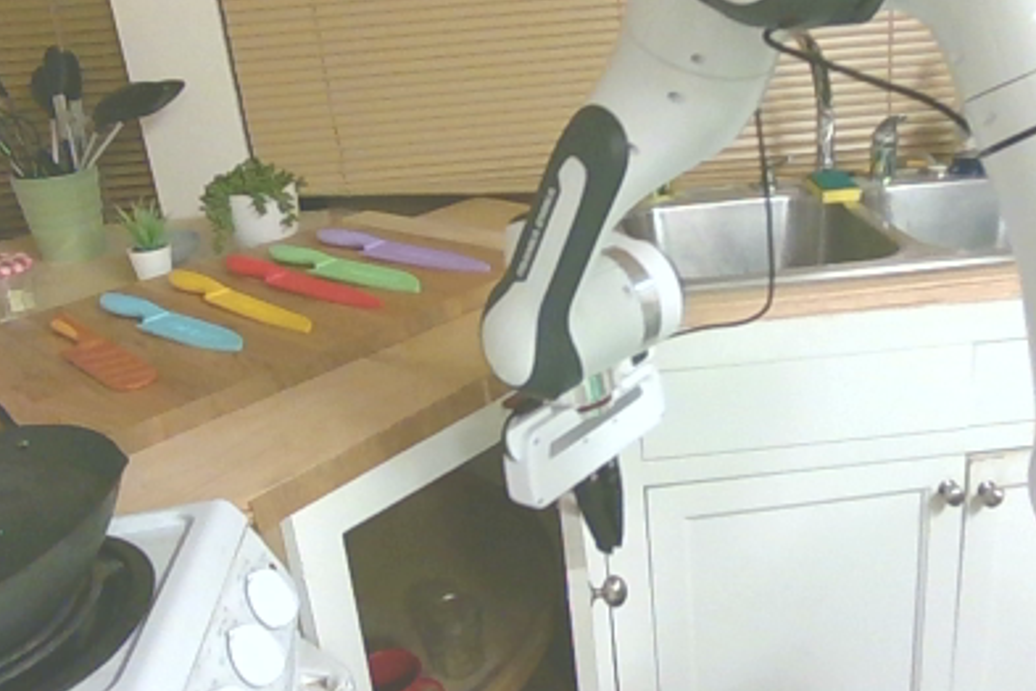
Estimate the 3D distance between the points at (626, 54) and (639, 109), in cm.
4.0
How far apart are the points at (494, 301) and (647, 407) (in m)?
0.28
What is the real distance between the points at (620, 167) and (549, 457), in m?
0.33
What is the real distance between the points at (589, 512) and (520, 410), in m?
0.15
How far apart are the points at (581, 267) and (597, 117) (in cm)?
10.9
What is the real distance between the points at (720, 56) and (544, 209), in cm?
17.1
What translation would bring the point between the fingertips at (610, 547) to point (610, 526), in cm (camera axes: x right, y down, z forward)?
0.0, -2.5, -2.0
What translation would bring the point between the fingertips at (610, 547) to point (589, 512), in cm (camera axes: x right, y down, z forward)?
-2.1, -3.9, -2.6
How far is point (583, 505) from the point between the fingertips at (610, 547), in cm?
6.1
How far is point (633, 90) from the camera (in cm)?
70.4
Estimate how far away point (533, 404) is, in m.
0.94
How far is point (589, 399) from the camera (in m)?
0.95
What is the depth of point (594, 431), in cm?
98.9
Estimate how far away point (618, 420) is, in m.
1.01
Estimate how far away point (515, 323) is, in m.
0.80
